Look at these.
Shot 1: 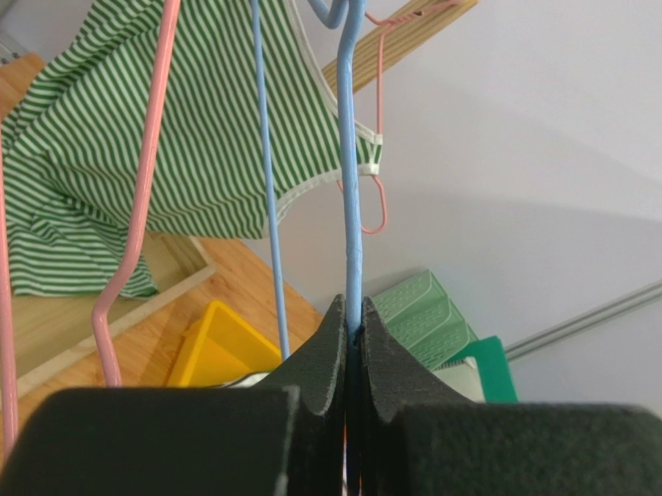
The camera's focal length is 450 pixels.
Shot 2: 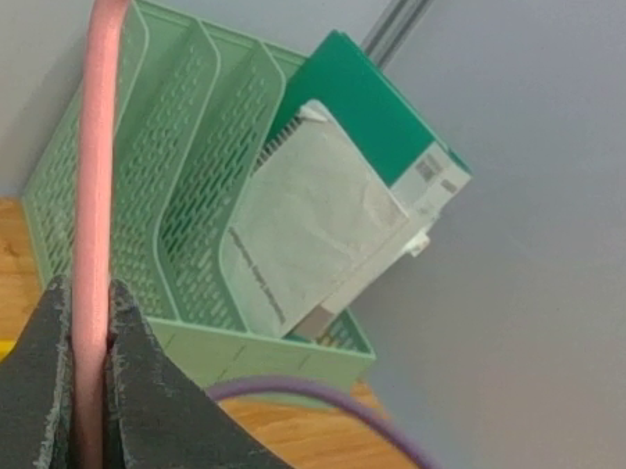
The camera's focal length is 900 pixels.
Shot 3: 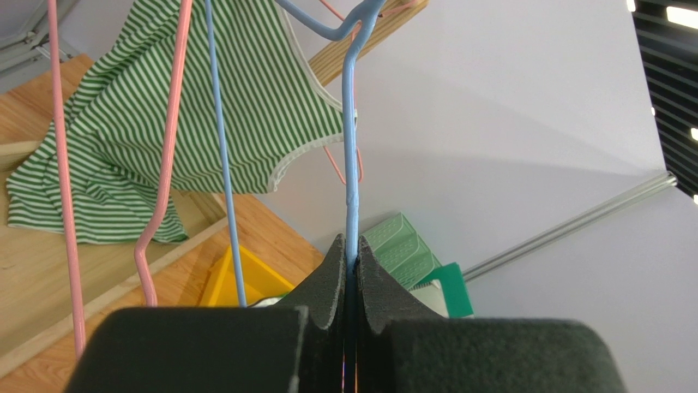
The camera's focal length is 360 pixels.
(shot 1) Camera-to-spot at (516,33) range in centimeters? 70.0 cm
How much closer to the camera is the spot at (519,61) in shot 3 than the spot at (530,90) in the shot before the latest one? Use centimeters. 24.8 cm
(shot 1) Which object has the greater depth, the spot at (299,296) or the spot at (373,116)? the spot at (299,296)
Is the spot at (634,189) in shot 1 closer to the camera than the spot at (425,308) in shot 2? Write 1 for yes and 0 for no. 1
